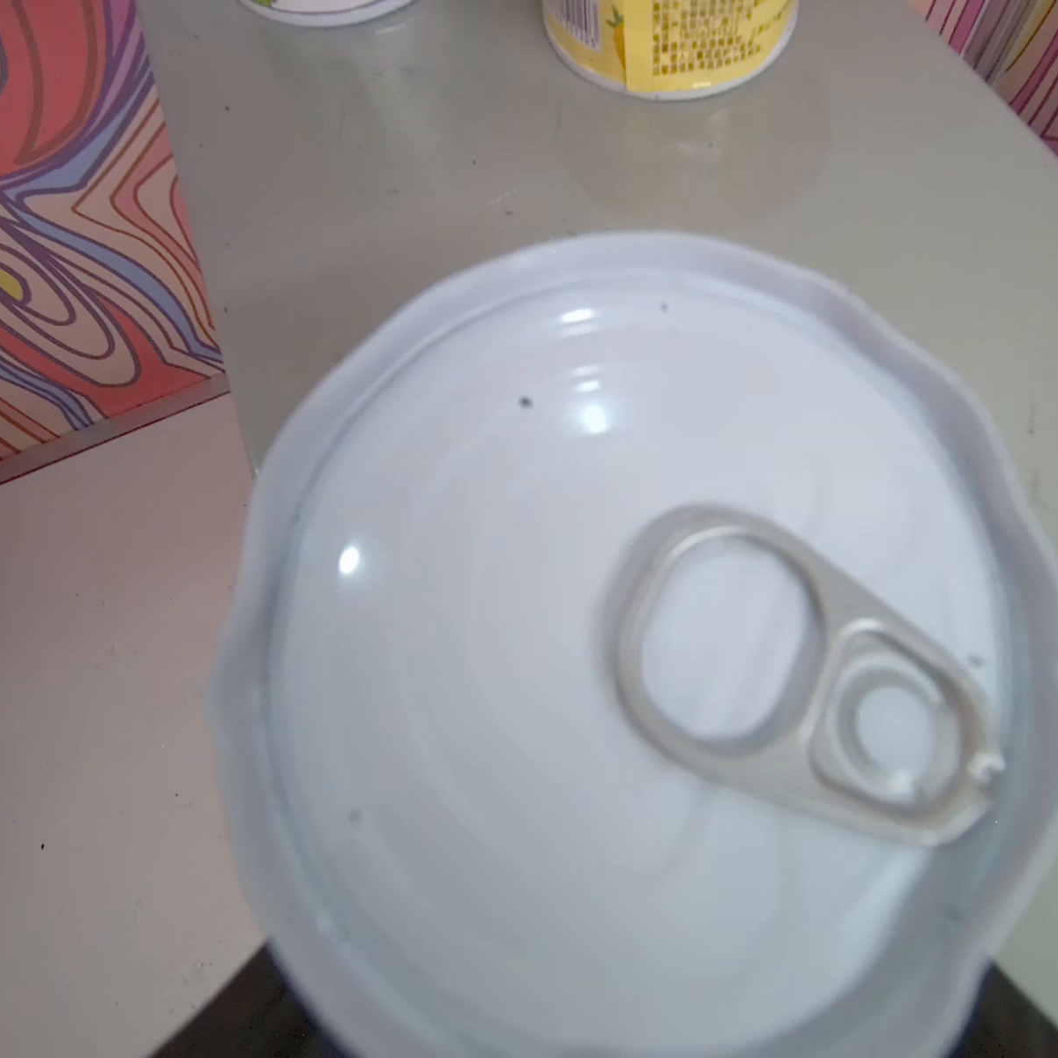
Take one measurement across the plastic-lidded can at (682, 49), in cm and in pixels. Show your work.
True span ~ 6.3 cm
Edge pixels: (555, 49), (782, 49)
Span in the image = 782 - 555 = 227 px
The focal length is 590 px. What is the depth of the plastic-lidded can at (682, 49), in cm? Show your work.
Distance from the camera = focal length * true span / span in the image = 590 * 6.3 / 227 = 16.4 cm
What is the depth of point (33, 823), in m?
0.428
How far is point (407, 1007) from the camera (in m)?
0.071
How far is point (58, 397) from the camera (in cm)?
52.6
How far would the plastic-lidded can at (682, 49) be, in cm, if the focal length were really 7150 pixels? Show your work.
Distance from the camera = focal length * true span / span in the image = 7150 * 6.3 / 227 = 198.4 cm
